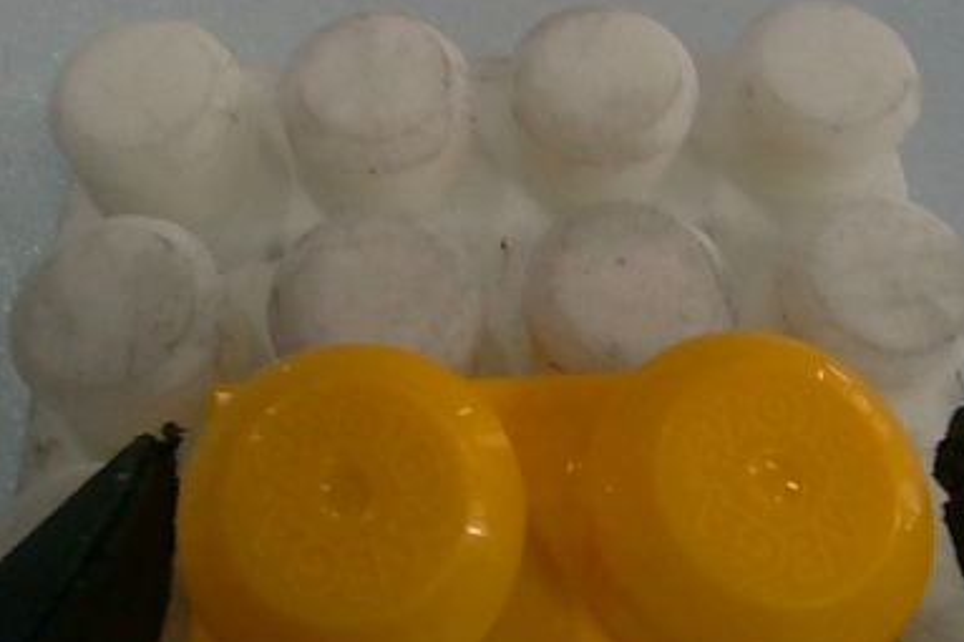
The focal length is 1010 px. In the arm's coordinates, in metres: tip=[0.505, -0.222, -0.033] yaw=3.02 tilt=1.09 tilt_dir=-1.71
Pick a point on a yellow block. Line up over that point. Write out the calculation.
Yellow block: pixel (547, 535)
Where the gripper would land: (527, 421)
Offset right in the picture ~ 0.001 m
Offset up in the picture ~ -0.014 m
Picture right, in the arm's axes = (cos(yaw), sin(yaw)) = (cos(3.02), sin(3.02)) = (-0.993, 0.121)
Picture up, in the arm's axes = (-sin(yaw), cos(yaw)) = (-0.121, -0.993)
Move = offset right * picture right + offset up * picture up = 0.001 * (-0.993, 0.121) + (-0.014) * (-0.121, -0.993) = (0.001, 0.014) m
New position = tip + move = (0.505, -0.222) + (0.001, 0.014) = (0.506, -0.208) m
Length of the move = sqrt(0.001**2 + 0.014**2) = 0.014 m
Lined up to begin with (within 0.02 m)? 0.014 < 0.02, so yes
